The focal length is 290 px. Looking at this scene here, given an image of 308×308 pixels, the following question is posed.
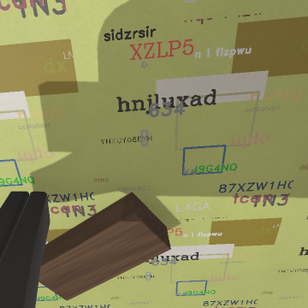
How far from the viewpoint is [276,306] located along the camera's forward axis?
0.140 metres

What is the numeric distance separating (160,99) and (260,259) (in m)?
0.080

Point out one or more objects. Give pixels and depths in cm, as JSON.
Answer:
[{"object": "block", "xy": [102, 247], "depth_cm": 9.4}, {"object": "book", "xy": [148, 120], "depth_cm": 8.4}]

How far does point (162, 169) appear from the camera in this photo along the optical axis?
9.4cm

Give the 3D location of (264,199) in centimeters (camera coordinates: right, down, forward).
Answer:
(3.7, 1.5, 10.5)

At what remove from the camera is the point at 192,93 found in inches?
3.21

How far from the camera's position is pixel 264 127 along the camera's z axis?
0.296ft

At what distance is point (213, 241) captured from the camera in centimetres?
11.4

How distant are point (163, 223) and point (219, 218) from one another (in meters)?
0.020

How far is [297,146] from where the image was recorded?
9.5cm

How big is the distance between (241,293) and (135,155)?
0.280 ft

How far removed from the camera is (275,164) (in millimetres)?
98

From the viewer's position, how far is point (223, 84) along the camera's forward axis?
8.2 centimetres

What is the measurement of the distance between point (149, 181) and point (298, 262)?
7.3 cm

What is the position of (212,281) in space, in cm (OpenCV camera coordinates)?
(2.4, 5.4, 12.7)
